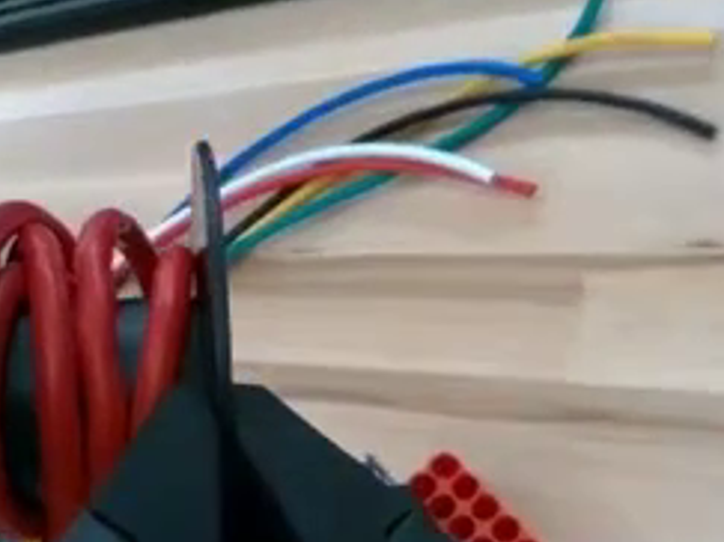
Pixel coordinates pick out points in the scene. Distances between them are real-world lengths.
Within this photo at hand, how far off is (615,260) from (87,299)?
23.1 cm

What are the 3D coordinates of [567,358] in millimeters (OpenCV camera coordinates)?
(57, 25, 303)

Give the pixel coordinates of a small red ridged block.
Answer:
(496,534)

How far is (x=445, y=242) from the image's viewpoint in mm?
341

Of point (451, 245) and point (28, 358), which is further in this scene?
point (451, 245)

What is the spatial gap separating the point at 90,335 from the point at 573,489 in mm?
199

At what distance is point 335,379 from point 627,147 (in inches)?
4.70

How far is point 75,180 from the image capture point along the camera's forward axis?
1.431ft

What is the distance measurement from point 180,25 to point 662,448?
12.02 inches

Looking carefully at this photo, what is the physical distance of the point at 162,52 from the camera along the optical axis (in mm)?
465

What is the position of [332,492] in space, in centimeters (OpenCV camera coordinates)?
(-0.3, 1.7, 7.8)

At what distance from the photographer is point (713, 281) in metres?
0.301

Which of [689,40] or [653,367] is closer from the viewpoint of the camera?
[653,367]

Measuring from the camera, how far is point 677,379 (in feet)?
0.947

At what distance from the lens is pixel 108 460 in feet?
0.351

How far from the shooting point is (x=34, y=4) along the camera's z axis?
1.668 feet

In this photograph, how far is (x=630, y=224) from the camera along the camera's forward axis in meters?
0.320

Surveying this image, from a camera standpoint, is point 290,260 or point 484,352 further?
point 290,260
